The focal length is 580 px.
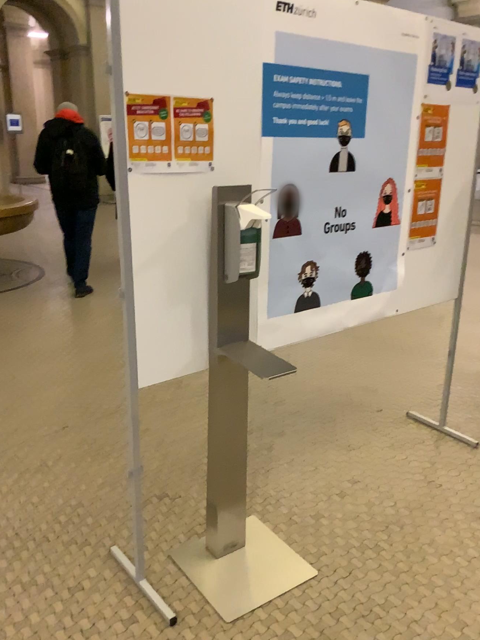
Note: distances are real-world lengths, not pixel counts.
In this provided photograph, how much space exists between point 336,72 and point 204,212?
717mm

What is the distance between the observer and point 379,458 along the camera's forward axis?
9.23ft

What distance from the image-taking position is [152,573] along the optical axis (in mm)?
2057

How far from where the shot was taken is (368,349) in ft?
13.8

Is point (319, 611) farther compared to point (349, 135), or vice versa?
point (349, 135)

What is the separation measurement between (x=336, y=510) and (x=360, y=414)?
0.92m

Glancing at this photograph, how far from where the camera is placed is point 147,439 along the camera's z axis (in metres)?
2.97

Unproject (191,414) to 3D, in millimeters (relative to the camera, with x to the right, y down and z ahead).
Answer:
(-272, 529, 3239)

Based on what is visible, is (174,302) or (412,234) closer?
(174,302)

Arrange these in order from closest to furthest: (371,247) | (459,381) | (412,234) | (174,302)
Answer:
(174,302)
(371,247)
(412,234)
(459,381)

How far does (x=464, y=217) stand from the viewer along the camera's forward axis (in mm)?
2822

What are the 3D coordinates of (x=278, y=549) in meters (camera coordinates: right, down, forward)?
(0.15, 0.86, 2.18)

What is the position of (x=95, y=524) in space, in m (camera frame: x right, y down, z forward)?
(-0.57, 0.81, 2.30)

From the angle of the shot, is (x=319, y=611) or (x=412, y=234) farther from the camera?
(x=412, y=234)

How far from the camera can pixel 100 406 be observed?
331 centimetres

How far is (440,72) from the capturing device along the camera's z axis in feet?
7.82

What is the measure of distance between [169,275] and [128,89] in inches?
21.1

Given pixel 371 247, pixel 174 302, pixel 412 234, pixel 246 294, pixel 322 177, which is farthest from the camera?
pixel 412 234

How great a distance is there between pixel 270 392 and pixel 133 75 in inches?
89.5

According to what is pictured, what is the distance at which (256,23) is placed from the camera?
1.76 meters

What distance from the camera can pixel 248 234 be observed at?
1758 millimetres

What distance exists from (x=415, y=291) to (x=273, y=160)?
43.0 inches

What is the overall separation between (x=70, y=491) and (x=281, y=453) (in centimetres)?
100
